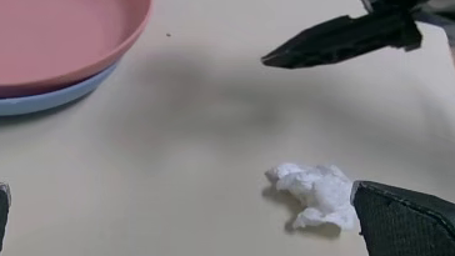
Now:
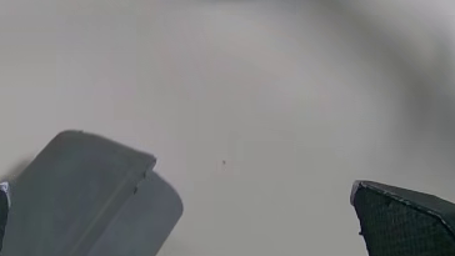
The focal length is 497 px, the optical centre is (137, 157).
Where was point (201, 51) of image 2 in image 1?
[28, 207]
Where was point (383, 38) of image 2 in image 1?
[211, 131]
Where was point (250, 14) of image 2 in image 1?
[73, 143]
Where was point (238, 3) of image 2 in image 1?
[58, 133]
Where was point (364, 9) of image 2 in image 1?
[186, 103]
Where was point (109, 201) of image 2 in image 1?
out of view
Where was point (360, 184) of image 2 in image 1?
on the gripper
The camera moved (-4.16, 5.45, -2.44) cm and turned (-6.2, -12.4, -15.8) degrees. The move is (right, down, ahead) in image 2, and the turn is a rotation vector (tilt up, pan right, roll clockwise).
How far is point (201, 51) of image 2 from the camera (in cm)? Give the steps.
In image 1: (28, 207)
Lens distortion: small
Corrected for the turn = (28, 207) rotated by (6.2, 12.4, 15.8) degrees = (134, 137)
Shift in y = 137 − 51 = 86 px
Pixels from centre = 137 − 157 = -20 px
Depth = (focal length × move down − pixels from centre × move ahead) / shift = (497 × 5.45 − (-20) × (-2.44)) / 86 = (2708.65 − 48.8) / 86 = 2659.85 / 86 = 30.9 cm
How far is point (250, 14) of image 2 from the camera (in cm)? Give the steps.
In image 1: (73, 143)
Lens distortion: small
Corrected for the turn = (73, 143) rotated by (6.2, 12.4, 15.8) degrees = (193, 87)
Shift in y = 87 − 14 = 73 px
Pixels from centre = 87 − 157 = -70 px
Depth = (focal length × move down − pixels from centre × move ahead) / shift = (497 × 5.45 − (-70) × (-2.44)) / 73 = (2708.65 − 170.8) / 73 = 2537.85 / 73 = 34.8 cm
